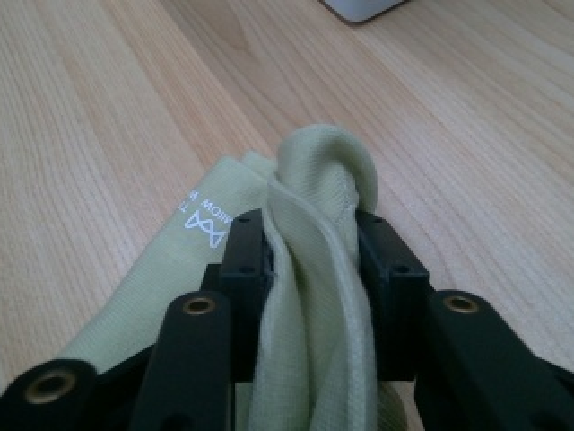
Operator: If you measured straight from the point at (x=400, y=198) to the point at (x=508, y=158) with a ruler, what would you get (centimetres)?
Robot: Around 3.7 centimetres
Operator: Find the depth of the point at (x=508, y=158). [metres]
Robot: Around 0.126 metres
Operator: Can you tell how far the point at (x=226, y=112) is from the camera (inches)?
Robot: Around 5.6 inches
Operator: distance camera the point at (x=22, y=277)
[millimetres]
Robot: Around 119 millimetres
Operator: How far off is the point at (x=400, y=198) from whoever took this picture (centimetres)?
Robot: Around 12.2 centimetres
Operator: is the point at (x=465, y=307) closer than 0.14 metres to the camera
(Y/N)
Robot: Y
